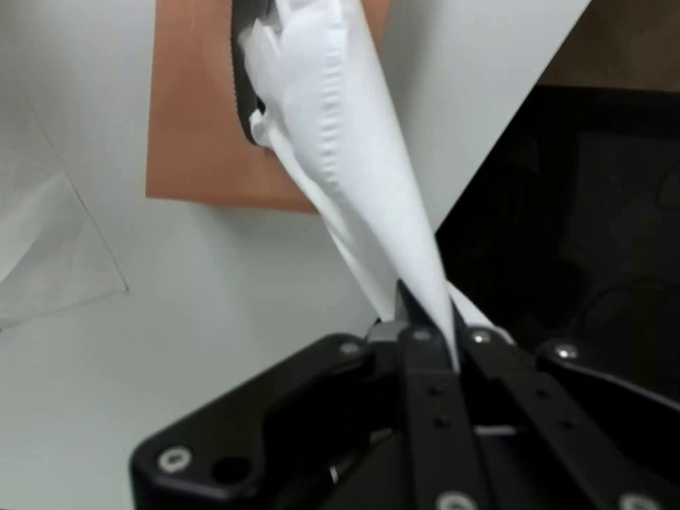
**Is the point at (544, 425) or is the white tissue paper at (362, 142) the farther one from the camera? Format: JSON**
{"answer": "white tissue paper at (362, 142)"}

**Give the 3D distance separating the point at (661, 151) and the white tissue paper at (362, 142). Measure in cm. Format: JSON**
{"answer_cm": 43.7}

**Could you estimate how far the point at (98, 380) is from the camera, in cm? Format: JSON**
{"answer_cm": 47.5}

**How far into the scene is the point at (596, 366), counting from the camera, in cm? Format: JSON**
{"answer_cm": 11.6}

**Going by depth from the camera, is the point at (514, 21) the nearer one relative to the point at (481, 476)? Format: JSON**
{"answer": false}

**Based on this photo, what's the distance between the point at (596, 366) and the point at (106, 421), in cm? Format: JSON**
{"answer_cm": 49.5}

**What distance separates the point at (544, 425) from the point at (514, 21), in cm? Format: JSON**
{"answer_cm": 40.3}

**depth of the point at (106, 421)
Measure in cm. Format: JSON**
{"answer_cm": 49.8}

